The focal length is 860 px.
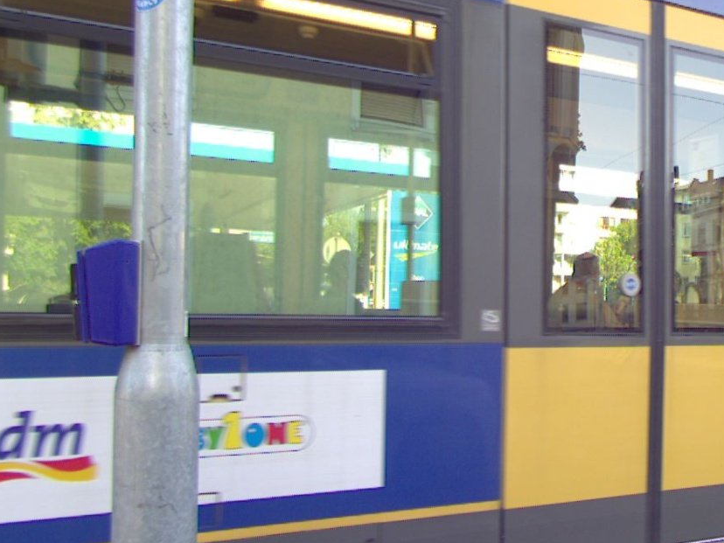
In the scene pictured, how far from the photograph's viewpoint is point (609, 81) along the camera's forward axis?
352 centimetres

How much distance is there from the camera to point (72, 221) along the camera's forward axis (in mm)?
1867

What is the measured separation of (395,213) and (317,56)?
60 cm

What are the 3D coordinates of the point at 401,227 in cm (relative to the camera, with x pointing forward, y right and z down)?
(323, 15, -16)

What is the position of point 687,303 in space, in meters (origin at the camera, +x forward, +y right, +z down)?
(3.81, 1.50, 0.14)

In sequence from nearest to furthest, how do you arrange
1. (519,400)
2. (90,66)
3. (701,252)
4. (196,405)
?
(90,66)
(196,405)
(519,400)
(701,252)

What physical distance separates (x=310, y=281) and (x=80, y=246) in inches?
58.8

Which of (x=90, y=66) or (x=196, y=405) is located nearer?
(x=90, y=66)

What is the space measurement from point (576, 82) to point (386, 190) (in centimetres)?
98

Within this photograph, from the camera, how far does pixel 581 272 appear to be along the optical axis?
139 inches

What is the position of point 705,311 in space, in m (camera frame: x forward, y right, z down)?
(3.70, 1.55, 0.17)

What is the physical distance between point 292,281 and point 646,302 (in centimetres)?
209

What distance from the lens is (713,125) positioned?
379cm

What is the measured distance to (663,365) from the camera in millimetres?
3636

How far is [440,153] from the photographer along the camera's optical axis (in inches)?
130

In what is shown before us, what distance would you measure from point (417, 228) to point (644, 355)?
118 cm

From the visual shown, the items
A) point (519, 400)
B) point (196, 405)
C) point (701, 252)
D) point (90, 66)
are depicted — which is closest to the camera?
point (90, 66)

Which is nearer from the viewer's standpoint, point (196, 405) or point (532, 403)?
point (196, 405)

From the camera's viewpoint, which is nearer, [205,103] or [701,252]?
[205,103]

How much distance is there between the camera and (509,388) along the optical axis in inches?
133

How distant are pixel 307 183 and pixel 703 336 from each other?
6.29 feet

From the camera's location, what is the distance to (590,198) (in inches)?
138

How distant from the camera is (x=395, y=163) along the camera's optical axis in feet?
10.7
